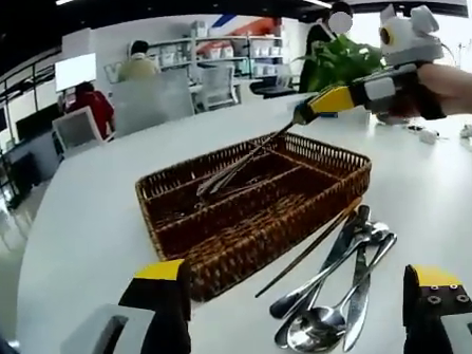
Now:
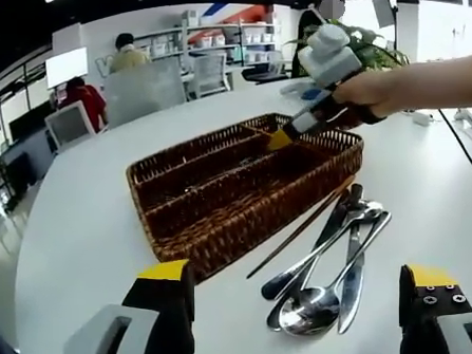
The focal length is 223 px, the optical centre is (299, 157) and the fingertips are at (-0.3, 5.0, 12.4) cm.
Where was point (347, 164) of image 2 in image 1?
[355, 186]
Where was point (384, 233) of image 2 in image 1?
[390, 254]
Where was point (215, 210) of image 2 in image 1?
[225, 229]
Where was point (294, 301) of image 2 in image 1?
[302, 321]
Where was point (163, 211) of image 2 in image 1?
[173, 229]
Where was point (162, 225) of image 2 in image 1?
[171, 242]
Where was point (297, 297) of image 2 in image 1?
[305, 317]
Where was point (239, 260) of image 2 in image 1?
[247, 279]
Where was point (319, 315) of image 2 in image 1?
[326, 335]
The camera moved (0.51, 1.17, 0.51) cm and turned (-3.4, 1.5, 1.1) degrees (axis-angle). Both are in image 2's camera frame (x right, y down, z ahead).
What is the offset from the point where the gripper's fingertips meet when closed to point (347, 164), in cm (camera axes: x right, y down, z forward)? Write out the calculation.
Same point in image 1: (355, 186)
Lens distortion: small
With the camera's turn undone = (355, 186) rotated by (3.4, -1.5, -1.1) degrees = (349, 171)
Disparity in y = 171 − 164 = 7 px, too small to triangulate
Estimated depth ≈ 34.1 cm
Right of the camera ≈ 7.5 cm
Down from the camera ≈ 1.1 cm
Offset = (right, down, depth) − fingertips = (7.5, 1.1, 34.1) − (-0.3, 5.0, 12.4) = (7.8, -3.9, 21.7) cm
Between the fingers? no
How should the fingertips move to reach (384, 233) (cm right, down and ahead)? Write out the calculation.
Same point in image 1: (390, 254)
Lens distortion: too large to triangulate
Estimated depth ≈ 24.5 cm
Right of the camera ≈ 10.3 cm
Down from the camera ≈ 9.1 cm
Offset = (right, down, depth) − fingertips = (10.3, 9.1, 24.5) − (-0.3, 5.0, 12.4) = (10.6, 4.1, 12.1) cm
Between the fingers? no
